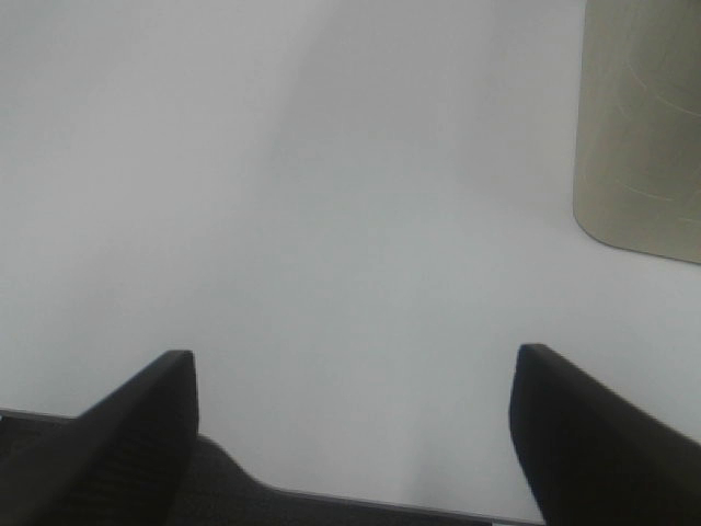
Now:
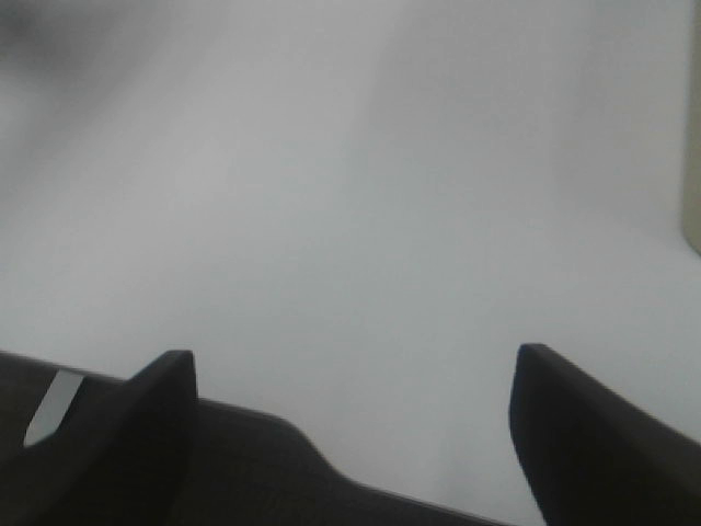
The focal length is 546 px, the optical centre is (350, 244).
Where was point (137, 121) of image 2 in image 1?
[20, 148]
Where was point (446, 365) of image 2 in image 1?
[356, 362]
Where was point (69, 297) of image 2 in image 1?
out of view
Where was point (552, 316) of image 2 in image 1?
[452, 304]
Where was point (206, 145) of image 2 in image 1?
[97, 167]
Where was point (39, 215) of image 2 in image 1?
out of view
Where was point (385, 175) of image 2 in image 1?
[284, 184]
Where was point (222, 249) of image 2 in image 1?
[120, 272]
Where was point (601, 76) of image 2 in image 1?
[481, 78]
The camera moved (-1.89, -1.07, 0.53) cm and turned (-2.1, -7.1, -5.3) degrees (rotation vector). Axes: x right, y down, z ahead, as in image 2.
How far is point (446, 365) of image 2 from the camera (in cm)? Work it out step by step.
Same point in image 1: (356, 362)
Lens distortion: small
Corrected for the turn = (356, 362) rotated by (2.1, 7.1, 5.3) degrees = (414, 345)
Parallax in x = 414 - 446 = -32 px
Pixels from centre = 414 - 350 = 64 px
Depth = (focal length * move right - pixels from centre * move ahead) / parallax = (546 * (-1.89) - 64 * 0.53) / (-32) = (-1031.94 - 33.92) / (-32) = -1065.86 / (-32) = 33.3 cm
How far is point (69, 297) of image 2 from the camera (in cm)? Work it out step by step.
Same point in image 1: out of view, so can't triangulate
Depth by eye ~ 36.5 cm
